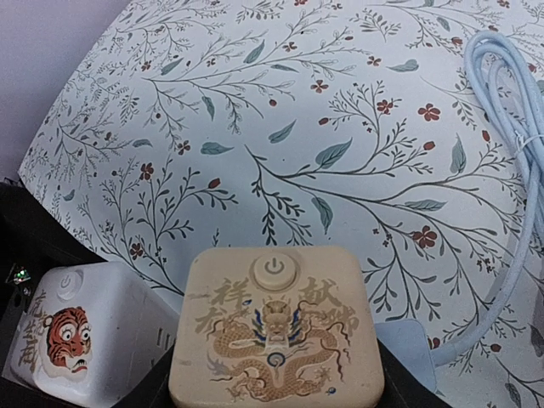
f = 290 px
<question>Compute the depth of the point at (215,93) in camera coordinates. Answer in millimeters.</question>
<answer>roughly 265 millimeters</answer>
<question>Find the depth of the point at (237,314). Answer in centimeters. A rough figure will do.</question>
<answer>roughly 8 centimeters</answer>
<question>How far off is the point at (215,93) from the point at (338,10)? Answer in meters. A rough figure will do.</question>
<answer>roughly 0.16 meters</answer>
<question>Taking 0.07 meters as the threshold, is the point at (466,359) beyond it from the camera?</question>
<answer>yes</answer>
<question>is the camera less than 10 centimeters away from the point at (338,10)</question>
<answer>no</answer>
